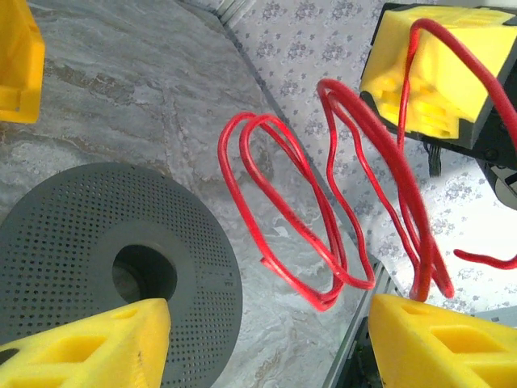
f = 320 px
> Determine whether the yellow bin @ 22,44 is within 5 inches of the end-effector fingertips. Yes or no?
No
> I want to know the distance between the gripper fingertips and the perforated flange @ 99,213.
195 millimeters
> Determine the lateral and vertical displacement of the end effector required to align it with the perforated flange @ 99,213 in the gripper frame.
Left 127 millimeters and down 46 millimeters
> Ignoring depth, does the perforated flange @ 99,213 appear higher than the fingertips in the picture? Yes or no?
Yes
